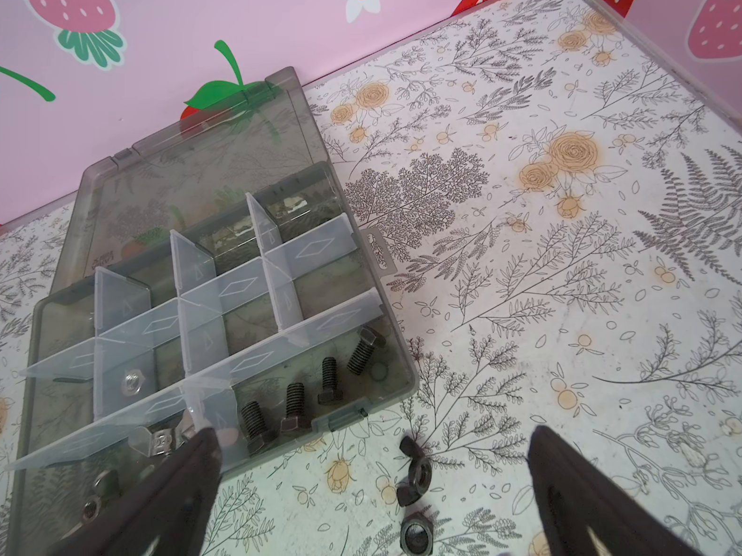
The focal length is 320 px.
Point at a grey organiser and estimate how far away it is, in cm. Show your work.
Position in the image: (218, 282)
Edges: (26, 368), (358, 231)
Size in pixels = √((358 - 26)² + (368 - 231)²) = 359 px
Physical size ≈ 28.6 cm
Distance from the camera = focal length · physical size / size in pixels = 320 · 28.6 / 359 = 25.5 cm
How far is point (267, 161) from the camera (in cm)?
36.7
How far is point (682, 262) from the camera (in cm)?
23.9
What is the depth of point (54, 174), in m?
0.42
